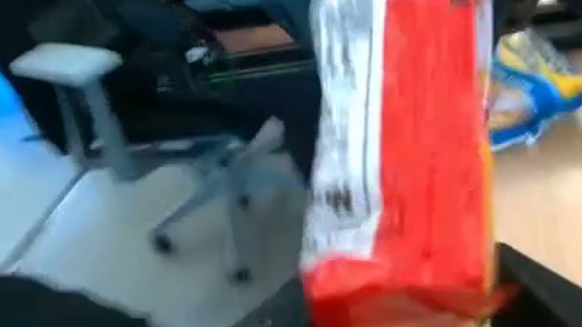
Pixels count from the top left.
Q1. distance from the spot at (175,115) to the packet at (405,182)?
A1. About 1155 millimetres, straight-line.

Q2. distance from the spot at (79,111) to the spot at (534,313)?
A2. About 1253 millimetres, straight-line.

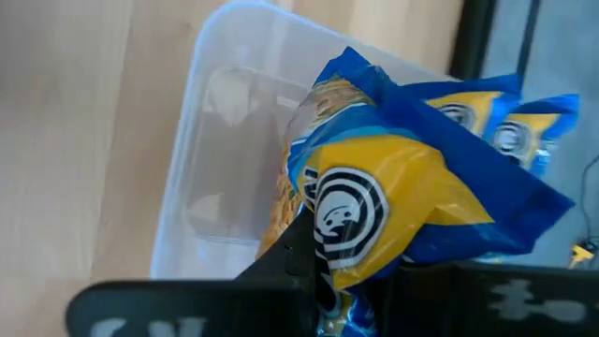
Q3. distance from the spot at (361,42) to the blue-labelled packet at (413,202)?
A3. About 192 millimetres, straight-line.

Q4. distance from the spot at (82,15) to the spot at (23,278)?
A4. About 147 millimetres, straight-line.

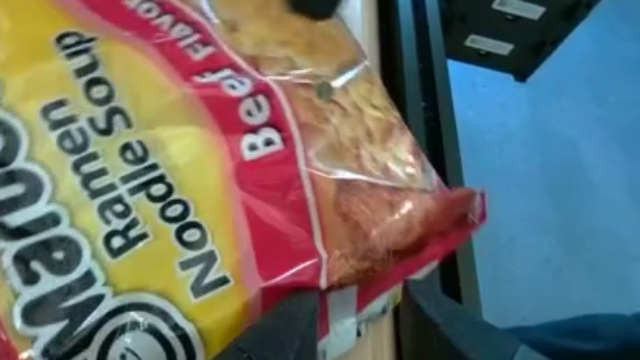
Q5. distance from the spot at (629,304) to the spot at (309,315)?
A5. About 1361 millimetres, straight-line.

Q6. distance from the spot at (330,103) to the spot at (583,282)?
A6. About 1263 millimetres, straight-line.

